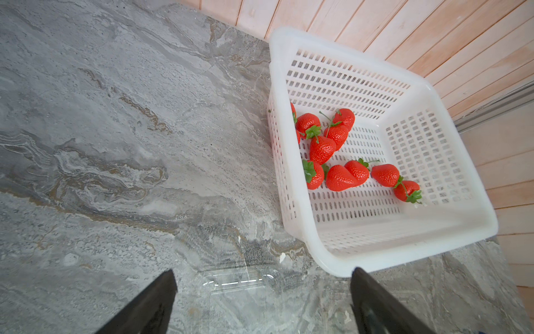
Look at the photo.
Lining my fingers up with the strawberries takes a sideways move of 9.1 cm to the right.
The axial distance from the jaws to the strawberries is 20.5 cm.
